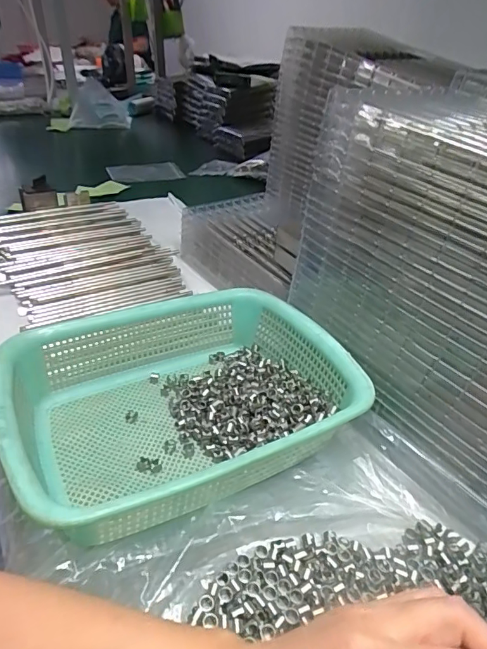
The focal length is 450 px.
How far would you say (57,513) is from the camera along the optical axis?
0.271 meters

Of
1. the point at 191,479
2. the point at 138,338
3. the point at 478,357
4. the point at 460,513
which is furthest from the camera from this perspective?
the point at 138,338

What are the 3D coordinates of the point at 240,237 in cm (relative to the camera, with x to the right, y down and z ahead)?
(-0.5, -12.7, 65.1)

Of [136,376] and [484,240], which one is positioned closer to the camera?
[484,240]

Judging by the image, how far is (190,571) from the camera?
32.8 centimetres

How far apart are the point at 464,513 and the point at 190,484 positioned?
0.238 metres

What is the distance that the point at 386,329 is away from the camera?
0.398 metres

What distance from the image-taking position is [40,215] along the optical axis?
768 mm

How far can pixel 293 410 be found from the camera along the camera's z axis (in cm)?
43.0

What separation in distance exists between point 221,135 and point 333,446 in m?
1.088

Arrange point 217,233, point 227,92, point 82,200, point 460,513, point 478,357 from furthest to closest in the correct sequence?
point 227,92
point 82,200
point 217,233
point 460,513
point 478,357

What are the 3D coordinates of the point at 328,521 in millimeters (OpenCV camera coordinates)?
(68, 159, 368)

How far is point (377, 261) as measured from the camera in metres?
0.384

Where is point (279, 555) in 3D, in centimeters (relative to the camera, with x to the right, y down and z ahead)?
(2.7, 17.1, 33.6)

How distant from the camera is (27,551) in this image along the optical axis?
1.074 ft

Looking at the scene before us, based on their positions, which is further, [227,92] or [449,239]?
[227,92]

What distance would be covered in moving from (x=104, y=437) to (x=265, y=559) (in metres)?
0.183

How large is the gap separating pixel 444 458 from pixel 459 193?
0.213m

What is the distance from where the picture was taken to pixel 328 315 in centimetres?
45.4

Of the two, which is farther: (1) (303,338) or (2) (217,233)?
(2) (217,233)

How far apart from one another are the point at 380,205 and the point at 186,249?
1.367 ft

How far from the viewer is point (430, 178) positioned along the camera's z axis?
325 mm

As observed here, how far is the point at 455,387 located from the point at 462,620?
0.187 meters
